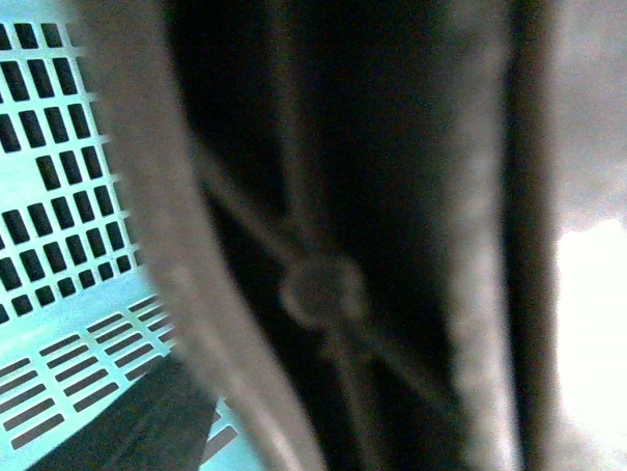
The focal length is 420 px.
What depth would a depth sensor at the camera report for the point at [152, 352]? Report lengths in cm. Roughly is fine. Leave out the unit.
27
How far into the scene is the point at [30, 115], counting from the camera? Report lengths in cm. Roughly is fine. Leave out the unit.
24
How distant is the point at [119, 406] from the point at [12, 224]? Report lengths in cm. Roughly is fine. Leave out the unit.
23
